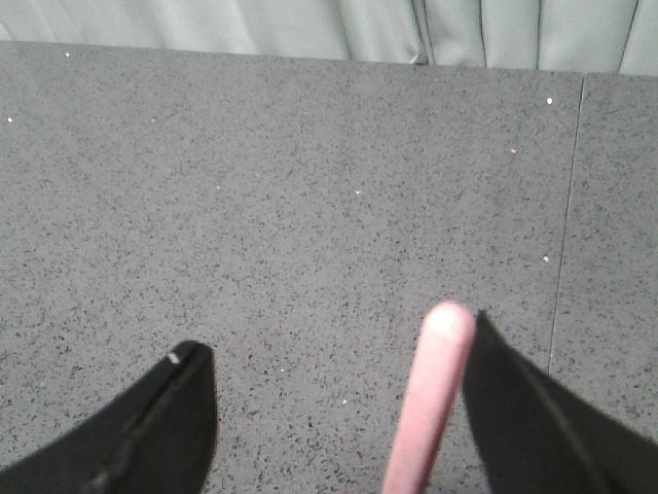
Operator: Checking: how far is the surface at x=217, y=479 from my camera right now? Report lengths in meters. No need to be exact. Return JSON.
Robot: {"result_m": 0.28}
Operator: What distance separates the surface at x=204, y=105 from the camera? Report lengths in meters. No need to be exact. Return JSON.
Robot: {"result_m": 0.54}
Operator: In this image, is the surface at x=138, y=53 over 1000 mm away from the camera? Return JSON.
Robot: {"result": false}
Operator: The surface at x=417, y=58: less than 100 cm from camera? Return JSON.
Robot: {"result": true}
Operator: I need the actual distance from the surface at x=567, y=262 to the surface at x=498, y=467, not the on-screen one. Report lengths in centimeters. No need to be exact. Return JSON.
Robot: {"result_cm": 27}
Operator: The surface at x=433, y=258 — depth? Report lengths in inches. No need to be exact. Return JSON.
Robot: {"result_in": 14}
